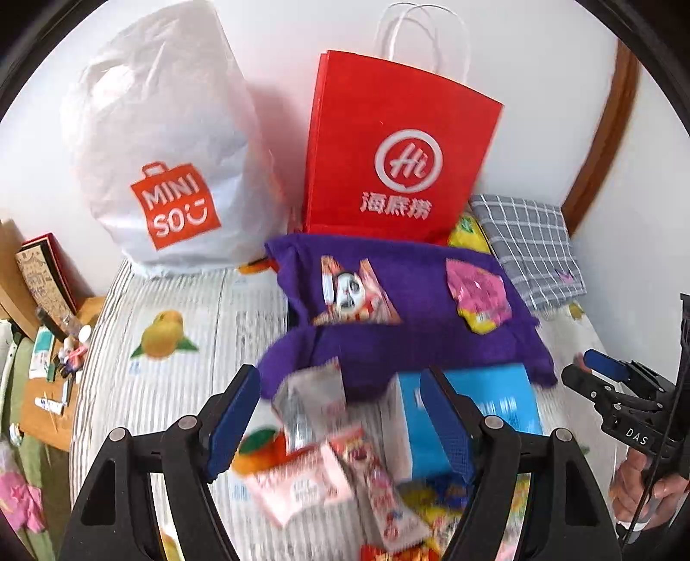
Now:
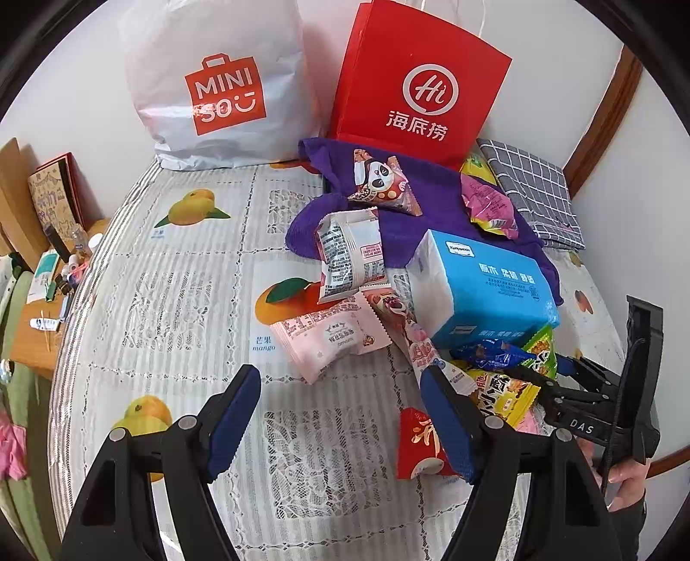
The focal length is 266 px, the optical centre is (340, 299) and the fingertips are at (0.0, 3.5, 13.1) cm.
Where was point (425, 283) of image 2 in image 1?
[392, 428]
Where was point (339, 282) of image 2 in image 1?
[302, 441]
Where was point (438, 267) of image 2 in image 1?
[402, 422]
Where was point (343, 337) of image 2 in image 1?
[307, 493]
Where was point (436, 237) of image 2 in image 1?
[403, 384]
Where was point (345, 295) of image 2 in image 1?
[311, 446]
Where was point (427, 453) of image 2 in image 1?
out of view
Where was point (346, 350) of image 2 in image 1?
[310, 505]
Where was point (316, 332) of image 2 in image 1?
[283, 488]
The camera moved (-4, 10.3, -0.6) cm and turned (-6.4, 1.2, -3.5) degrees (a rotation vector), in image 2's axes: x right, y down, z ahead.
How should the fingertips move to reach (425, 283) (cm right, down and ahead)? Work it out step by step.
Same point in image 1: (392, 428)
Lens distortion: too large to triangulate
Depth by eye: about 22.0 cm
Right of the camera: about 7.3 cm
Down from the camera: about -1.4 cm
Offset = (right, down, depth) - fingertips = (7.3, -1.4, 22.0) - (0.0, 3.5, 13.1) = (7.3, -4.9, 8.9) cm
Between the fingers? no
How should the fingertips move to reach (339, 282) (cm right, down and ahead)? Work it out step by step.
Same point in image 1: (302, 441)
Lens distortion: too large to triangulate
Depth by eye: about 20.8 cm
Right of the camera = (x - centre x) * depth / focal length = (339 - 340) * 20.8 / 266 = -0.1 cm
Down from the camera = (y - centre y) * depth / focal length = (282 - 299) * 20.8 / 266 = -1.3 cm
Offset = (right, down, depth) - fingertips = (-0.1, -1.3, 20.8) - (0.0, 3.5, 13.1) = (-0.1, -4.8, 7.7) cm
Between the fingers? no
